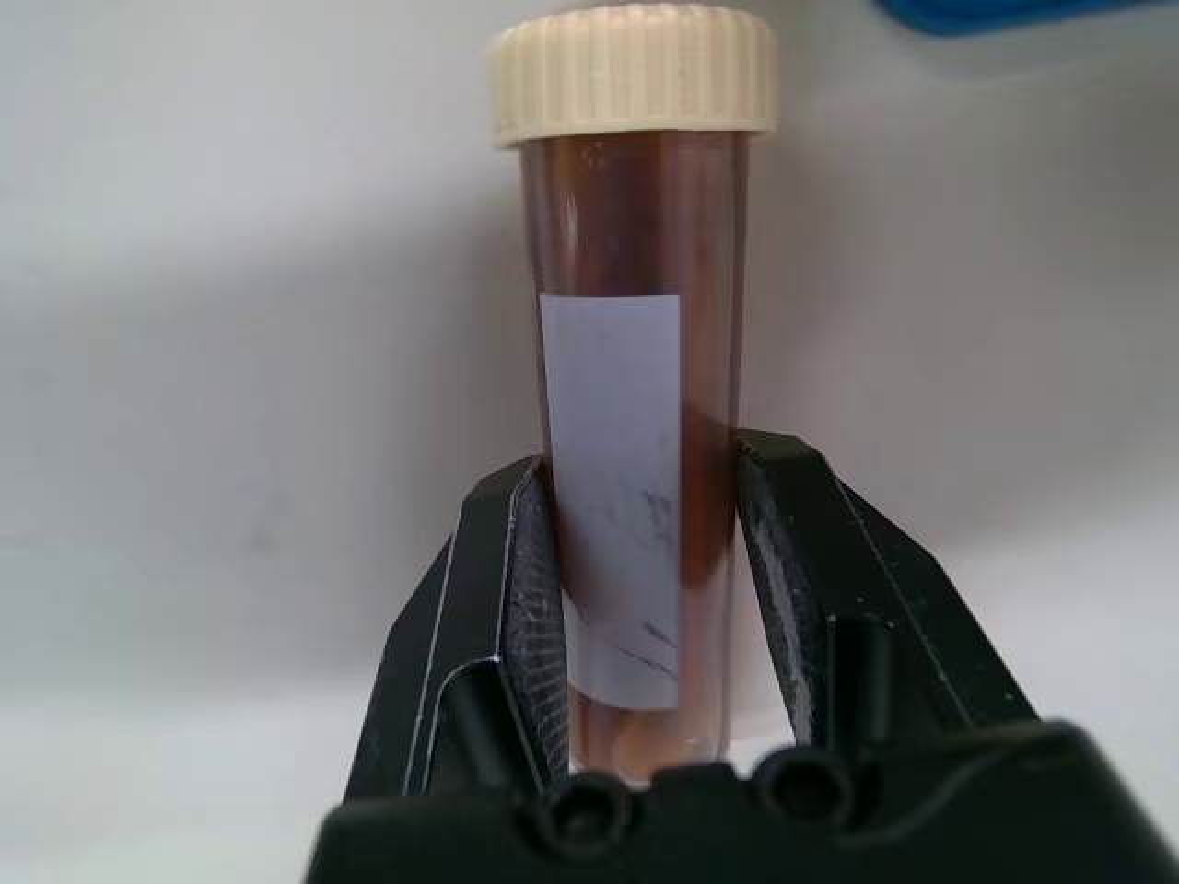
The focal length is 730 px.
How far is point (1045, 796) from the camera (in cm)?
4.9
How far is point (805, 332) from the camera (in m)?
0.09
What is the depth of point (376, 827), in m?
0.05
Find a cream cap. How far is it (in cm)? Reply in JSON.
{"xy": [660, 65], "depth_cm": 6.7}
